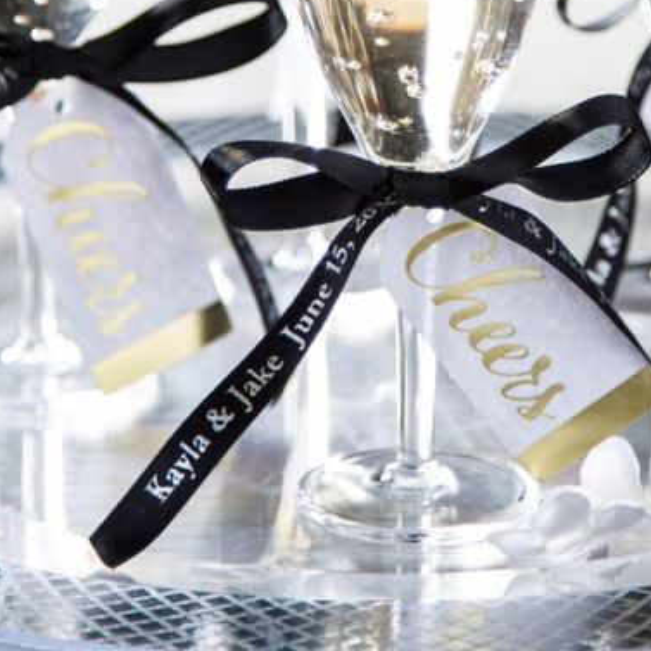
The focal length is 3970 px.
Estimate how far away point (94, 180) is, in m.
0.75
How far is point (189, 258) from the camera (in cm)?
75.0
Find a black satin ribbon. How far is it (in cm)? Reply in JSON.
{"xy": [344, 251], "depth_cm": 68.6}
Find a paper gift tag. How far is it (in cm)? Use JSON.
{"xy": [109, 233], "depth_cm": 74.5}
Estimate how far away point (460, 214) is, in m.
0.69
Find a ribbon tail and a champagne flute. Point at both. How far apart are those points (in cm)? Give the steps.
Ribbon tail: pixel (235, 401), depth ≈ 68.2 cm
Champagne flute: pixel (417, 25), depth ≈ 66.3 cm
Difference in the image plane ≈ 7.2 cm
Depth difference = 68.2 - 66.3 = 1.9 cm
Distance = sqrt(difference in the image plane^2 + depth difference^2) = sqrt(7.2^2 + 1.9^2) = 7.4 cm
